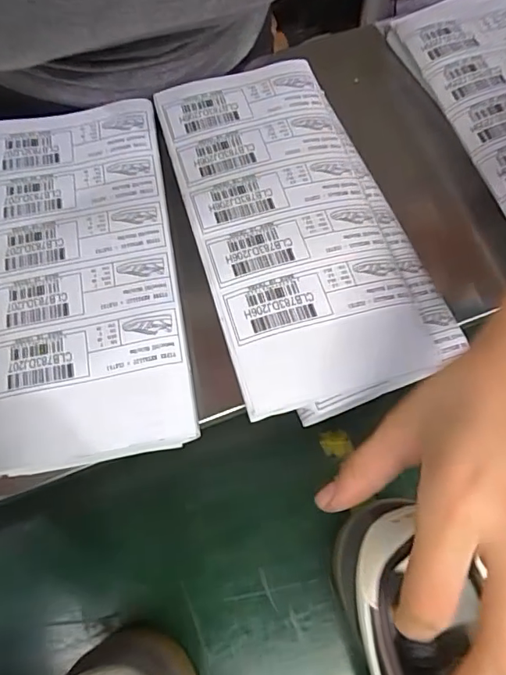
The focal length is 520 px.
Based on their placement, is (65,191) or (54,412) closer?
(54,412)

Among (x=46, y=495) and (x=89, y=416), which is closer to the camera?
(x=89, y=416)

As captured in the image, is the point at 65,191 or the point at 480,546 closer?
the point at 480,546

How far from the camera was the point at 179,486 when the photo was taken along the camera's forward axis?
1.128 feet

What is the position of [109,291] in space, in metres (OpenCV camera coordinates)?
(-0.089, -0.029, 0.323)

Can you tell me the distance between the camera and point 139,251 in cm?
33.3

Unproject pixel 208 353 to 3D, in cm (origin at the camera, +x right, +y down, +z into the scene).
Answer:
(-3.0, 1.1, 34.8)

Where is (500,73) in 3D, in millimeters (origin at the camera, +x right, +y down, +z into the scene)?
(177, -189, 370)

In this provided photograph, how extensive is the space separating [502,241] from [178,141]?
0.244 m

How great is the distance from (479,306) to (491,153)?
0.105 metres

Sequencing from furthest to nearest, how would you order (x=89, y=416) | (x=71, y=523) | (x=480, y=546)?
1. (x=71, y=523)
2. (x=89, y=416)
3. (x=480, y=546)

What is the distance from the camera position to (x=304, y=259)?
32.0 cm

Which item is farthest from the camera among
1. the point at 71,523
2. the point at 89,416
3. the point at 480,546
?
the point at 71,523

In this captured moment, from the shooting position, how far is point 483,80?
0.368 meters

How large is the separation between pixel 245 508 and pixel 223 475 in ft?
0.086

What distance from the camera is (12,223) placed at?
346 mm

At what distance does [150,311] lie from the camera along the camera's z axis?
31.7cm

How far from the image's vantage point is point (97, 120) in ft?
1.234

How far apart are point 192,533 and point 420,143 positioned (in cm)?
33.8

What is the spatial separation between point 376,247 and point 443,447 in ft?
0.553

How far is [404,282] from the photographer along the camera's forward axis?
0.329m

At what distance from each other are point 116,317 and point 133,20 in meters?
0.158

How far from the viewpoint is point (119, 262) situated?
0.331 meters
